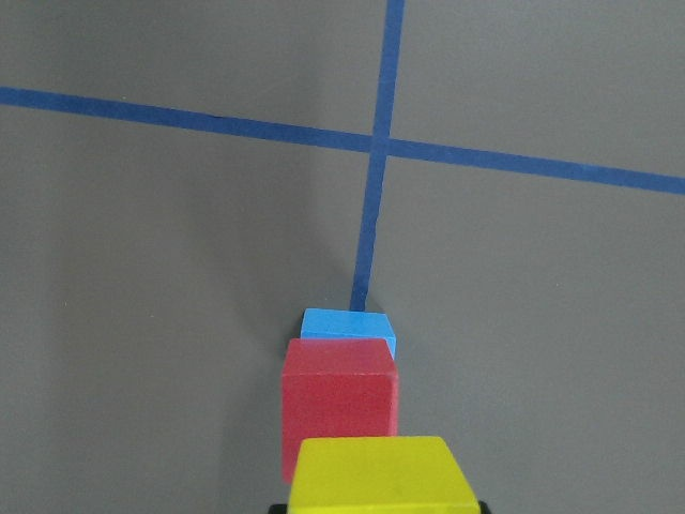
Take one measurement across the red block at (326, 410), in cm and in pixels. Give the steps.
True size ≈ 5.0 cm
Opposite edges: (283, 411), (397, 409)
Size in the image = sqrt((397 - 283)^2 + (411 - 409)^2) = 114 px
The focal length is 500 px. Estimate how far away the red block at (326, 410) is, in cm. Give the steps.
Distance = focal length * true size / size in the image = 500 * 5.0 / 114 = 21.9 cm
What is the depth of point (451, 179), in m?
0.296
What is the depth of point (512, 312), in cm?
30.9
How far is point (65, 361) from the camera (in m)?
0.306
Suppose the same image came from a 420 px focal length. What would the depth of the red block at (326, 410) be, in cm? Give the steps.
Distance = focal length * true size / size in the image = 420 * 5.0 / 114 = 18.4 cm
